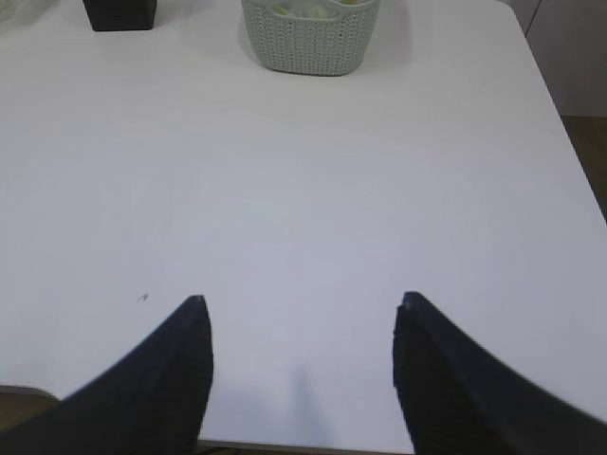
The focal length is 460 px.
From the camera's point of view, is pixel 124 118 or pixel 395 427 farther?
pixel 124 118

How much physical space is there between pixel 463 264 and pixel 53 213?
35.2 cm

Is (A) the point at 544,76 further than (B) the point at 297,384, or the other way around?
(A) the point at 544,76

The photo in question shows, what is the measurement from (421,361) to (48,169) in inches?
17.30

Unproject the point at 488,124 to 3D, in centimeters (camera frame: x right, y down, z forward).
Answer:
(19.3, -9.0, 49.2)

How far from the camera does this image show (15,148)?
0.457 metres

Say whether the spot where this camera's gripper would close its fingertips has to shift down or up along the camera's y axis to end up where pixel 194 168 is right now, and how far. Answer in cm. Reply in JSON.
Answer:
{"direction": "up", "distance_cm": 6.5}

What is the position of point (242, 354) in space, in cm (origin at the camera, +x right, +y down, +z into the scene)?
(-4.5, 10.3, 33.3)

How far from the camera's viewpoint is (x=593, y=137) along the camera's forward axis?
4.940 ft

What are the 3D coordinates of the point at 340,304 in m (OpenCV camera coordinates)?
(0.028, 0.073, 0.358)

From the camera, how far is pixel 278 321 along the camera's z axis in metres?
0.349

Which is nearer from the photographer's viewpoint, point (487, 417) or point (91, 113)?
point (487, 417)

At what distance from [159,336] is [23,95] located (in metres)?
0.519

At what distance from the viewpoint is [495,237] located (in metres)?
0.400

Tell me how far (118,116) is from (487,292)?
1.299ft

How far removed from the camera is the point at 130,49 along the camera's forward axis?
0.565 meters

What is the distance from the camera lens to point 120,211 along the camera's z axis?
411 millimetres

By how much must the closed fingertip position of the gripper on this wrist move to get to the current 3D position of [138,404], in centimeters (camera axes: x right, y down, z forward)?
(-2.4, 0.5, -4.9)

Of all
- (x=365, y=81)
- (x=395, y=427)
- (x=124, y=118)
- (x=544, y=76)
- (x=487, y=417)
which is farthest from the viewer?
(x=544, y=76)

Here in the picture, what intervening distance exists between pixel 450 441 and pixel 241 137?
1.367 ft

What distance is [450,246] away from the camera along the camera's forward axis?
39.3 centimetres

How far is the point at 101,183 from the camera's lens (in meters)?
0.431

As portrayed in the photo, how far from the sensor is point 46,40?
0.574 m

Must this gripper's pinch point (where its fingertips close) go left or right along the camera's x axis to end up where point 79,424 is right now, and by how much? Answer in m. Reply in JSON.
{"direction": "left", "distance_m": 0.031}

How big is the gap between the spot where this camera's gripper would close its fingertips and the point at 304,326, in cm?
23.4

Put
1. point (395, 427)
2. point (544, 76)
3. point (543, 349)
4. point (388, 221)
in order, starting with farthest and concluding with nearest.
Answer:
1. point (544, 76)
2. point (388, 221)
3. point (543, 349)
4. point (395, 427)

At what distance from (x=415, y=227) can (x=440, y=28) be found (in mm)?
331
